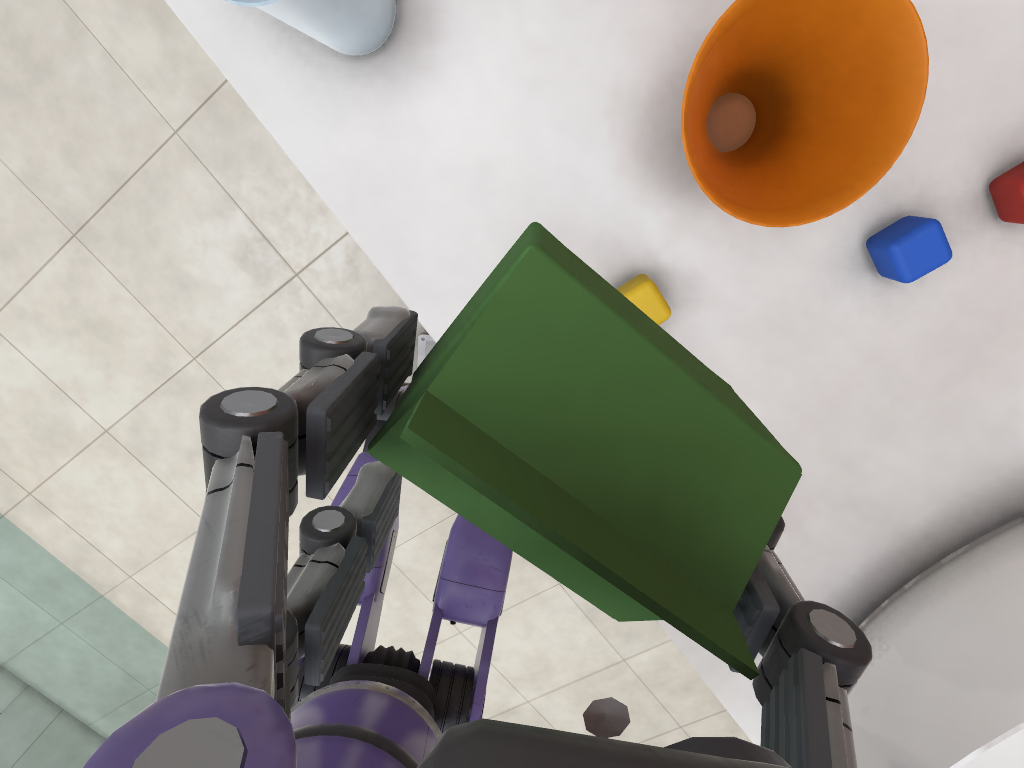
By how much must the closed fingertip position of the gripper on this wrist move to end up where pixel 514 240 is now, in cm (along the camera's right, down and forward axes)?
(-0.6, -13.3, 23.1)

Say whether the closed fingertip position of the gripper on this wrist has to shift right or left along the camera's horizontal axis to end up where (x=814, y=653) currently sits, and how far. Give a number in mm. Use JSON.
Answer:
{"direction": "right", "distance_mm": 48}

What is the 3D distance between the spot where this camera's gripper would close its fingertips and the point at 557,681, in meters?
1.958

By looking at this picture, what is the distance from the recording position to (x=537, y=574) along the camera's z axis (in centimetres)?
163.1

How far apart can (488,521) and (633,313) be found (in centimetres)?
5.9

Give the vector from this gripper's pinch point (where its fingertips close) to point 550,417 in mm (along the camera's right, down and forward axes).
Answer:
(0, -20, -57)

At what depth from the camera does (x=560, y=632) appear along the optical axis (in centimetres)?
172.2

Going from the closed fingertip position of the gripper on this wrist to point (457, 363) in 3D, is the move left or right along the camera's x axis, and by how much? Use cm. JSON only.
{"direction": "left", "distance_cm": 1.7}

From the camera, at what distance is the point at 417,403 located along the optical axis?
87 millimetres

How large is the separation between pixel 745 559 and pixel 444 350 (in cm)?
7.6

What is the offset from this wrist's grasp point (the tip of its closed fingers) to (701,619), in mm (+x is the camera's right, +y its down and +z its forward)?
(26, 17, -60)

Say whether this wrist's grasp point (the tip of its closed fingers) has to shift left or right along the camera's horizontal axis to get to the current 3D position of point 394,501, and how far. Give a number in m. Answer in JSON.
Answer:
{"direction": "left", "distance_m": 0.046}

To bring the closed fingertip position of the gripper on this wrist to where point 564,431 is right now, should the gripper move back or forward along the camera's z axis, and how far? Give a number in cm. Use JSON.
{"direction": "back", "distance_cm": 5.6}

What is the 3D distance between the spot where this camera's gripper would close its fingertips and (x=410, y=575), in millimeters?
1657

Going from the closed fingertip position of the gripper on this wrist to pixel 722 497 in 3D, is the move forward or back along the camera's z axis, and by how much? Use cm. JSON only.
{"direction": "back", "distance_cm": 4.7}

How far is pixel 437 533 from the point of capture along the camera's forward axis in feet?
5.218

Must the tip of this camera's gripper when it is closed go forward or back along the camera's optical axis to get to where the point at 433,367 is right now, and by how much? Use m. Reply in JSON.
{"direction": "back", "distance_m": 0.045}

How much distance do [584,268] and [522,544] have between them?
0.229 ft

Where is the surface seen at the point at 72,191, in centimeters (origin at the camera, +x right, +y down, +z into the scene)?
(-107.0, -46.9, 125.0)

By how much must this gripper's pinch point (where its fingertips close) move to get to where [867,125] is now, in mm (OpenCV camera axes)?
(177, -160, 115)
